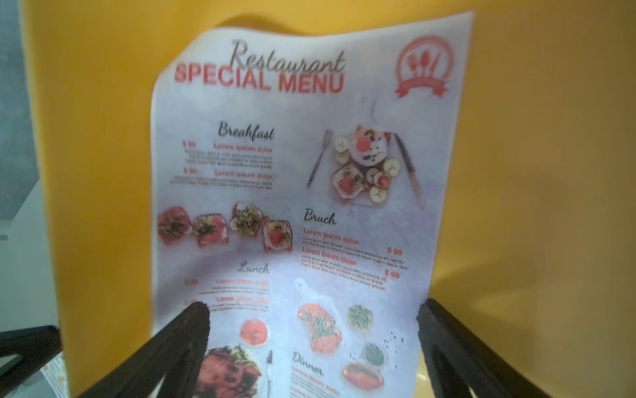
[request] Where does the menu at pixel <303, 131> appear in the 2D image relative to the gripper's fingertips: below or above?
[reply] Above.
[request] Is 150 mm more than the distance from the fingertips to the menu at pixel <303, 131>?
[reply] Yes.
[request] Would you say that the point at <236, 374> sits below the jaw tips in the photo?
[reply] Yes.
